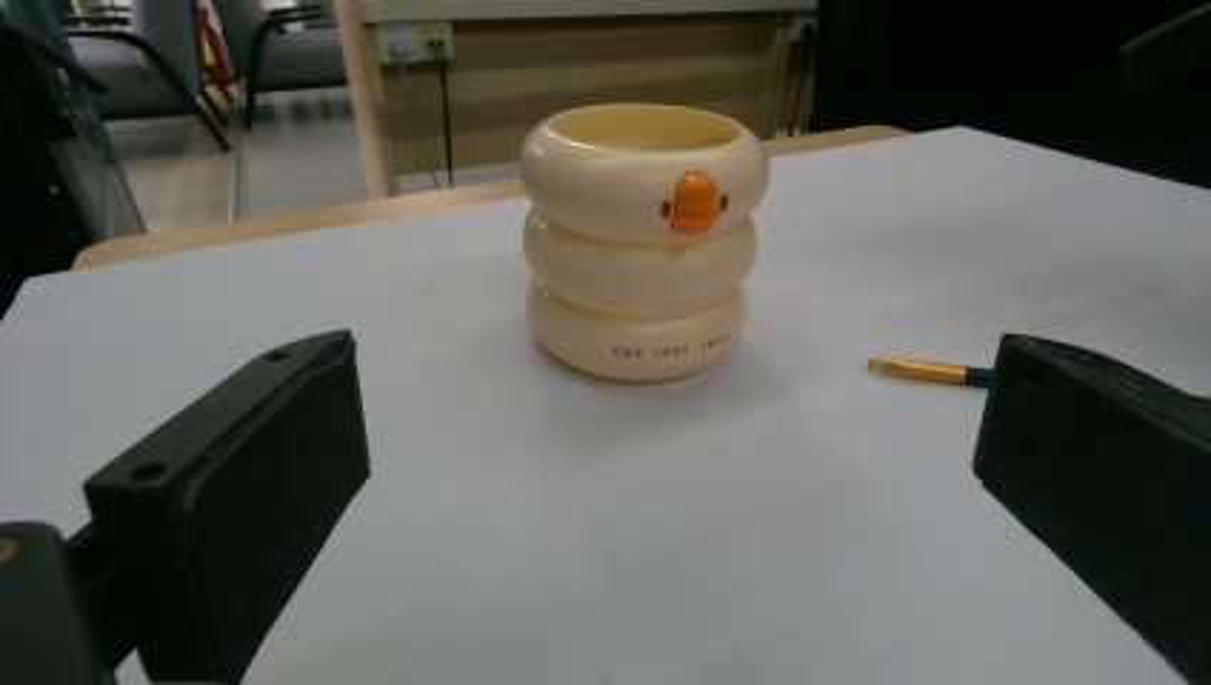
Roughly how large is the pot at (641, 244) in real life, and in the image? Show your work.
Physical size ≈ 9.6 cm
Edge pixels: (524, 242), (755, 242)
Size in the image = 755 - 524 = 231 px
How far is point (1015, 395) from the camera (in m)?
0.082
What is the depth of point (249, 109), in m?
3.322
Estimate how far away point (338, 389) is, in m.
0.086
